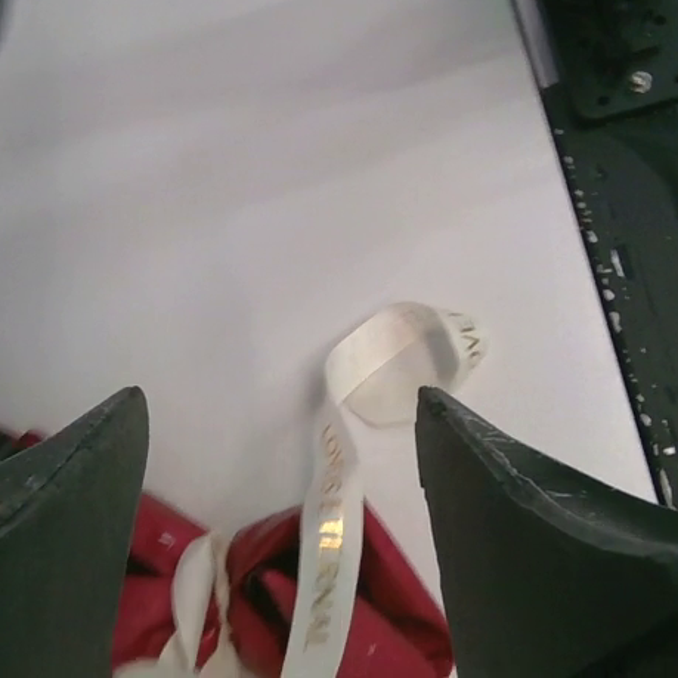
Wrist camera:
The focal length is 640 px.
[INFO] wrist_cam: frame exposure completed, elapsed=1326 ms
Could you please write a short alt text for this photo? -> A robot gripper's view of a white surface with red material tied with a pale, gold-lettered ribbon.
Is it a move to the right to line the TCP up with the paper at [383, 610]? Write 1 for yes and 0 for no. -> 1
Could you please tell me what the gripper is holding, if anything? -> The gripper's jaws are open and don't appear to be holding anything.
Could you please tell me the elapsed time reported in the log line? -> The reported elapsed time is 1326 ms.
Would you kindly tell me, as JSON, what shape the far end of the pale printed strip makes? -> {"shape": "loop"}
